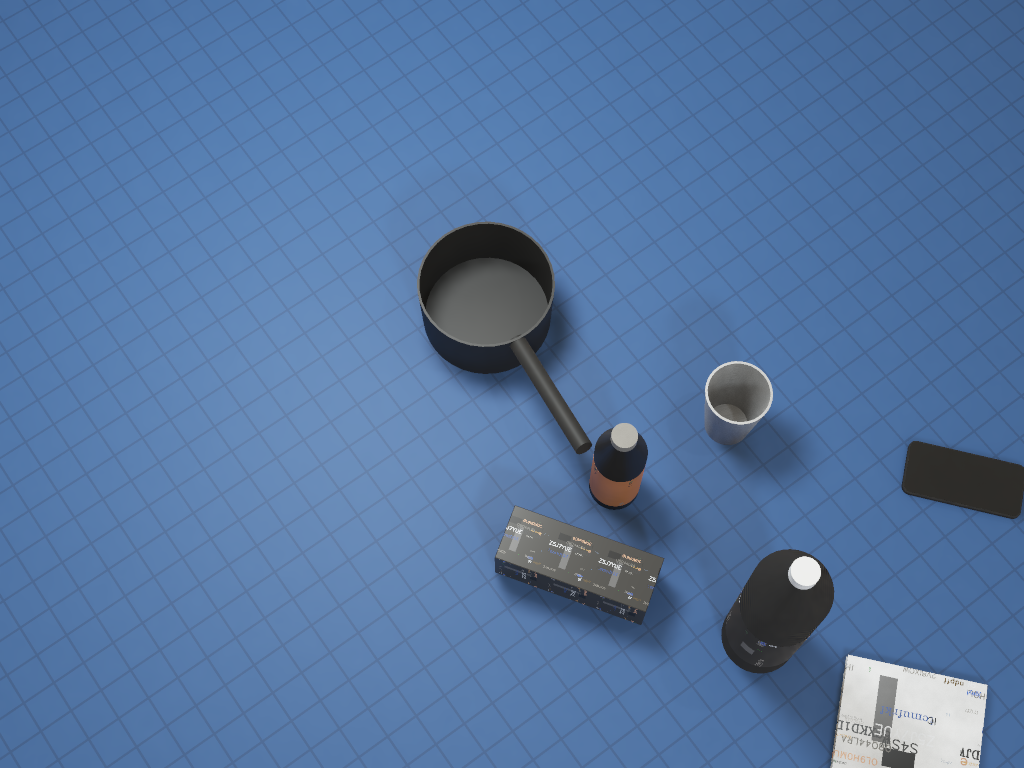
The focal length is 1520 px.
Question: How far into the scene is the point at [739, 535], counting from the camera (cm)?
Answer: 185 cm

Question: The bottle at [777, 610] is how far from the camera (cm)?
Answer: 156 cm

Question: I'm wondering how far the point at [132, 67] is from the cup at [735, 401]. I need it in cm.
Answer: 94 cm

